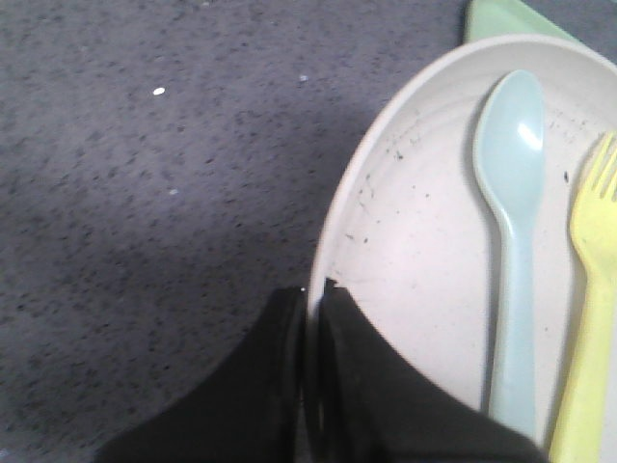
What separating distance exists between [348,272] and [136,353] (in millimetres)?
108

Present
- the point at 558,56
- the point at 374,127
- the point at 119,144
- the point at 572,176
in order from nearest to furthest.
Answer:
the point at 374,127, the point at 558,56, the point at 572,176, the point at 119,144

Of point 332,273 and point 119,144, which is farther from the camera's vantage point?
point 119,144

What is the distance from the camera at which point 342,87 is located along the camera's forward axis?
11.33 inches

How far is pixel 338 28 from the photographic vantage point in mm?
298

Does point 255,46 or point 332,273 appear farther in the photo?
point 255,46

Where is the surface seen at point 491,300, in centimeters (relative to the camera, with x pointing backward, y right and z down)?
(-16.9, 6.5, 3.2)

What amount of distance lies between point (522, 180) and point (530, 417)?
8.3cm

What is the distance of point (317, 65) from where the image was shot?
0.928ft

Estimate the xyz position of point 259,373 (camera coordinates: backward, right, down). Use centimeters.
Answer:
(-7.6, -0.8, 2.6)

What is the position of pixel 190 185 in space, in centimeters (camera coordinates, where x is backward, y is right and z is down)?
(-22.6, -5.7, -1.2)

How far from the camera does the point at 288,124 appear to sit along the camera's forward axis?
0.26 meters

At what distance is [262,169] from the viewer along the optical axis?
247 mm

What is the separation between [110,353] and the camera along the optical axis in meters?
0.19

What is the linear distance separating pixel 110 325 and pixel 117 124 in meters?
0.09

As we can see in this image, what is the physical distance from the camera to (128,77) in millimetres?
226

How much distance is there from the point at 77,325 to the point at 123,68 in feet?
0.39

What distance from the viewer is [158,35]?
0.784ft

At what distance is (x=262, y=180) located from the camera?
0.804 feet

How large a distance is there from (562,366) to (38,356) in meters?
0.20

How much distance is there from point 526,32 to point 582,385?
0.31 meters

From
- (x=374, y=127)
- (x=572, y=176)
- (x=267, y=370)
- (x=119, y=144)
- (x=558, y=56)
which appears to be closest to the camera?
(x=267, y=370)

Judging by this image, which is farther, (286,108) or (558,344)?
(286,108)
